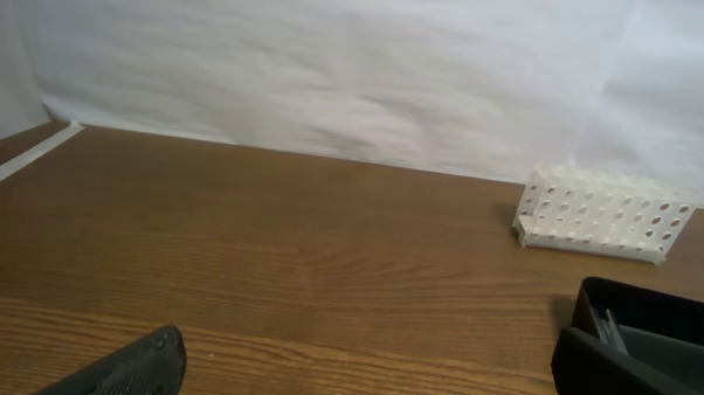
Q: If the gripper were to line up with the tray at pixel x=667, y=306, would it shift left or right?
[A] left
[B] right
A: B
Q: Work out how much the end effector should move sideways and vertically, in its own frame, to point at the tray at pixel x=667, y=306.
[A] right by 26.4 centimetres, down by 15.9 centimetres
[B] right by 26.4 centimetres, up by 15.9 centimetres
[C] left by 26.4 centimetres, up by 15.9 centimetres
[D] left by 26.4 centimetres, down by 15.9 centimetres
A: A
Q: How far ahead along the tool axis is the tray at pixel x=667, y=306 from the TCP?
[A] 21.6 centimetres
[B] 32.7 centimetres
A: A
